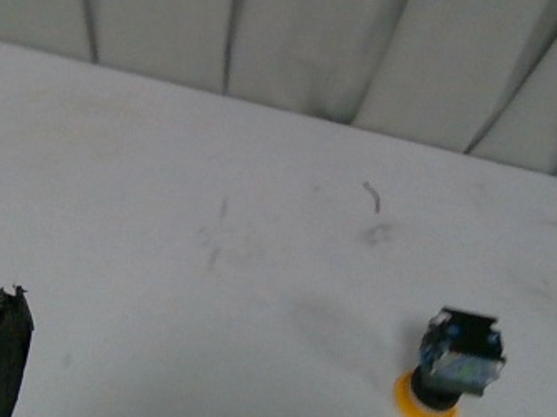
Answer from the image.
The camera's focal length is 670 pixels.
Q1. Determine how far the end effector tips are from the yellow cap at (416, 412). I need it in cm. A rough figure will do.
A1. The fingertips are 33 centimeters from the yellow cap at (416, 412).

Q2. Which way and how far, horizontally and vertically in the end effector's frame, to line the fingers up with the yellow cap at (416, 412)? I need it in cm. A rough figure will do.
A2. The in-plane displacement from the gripper axis to the yellow cap at (416, 412) amounts to 10 centimeters right and 26 centimeters down.

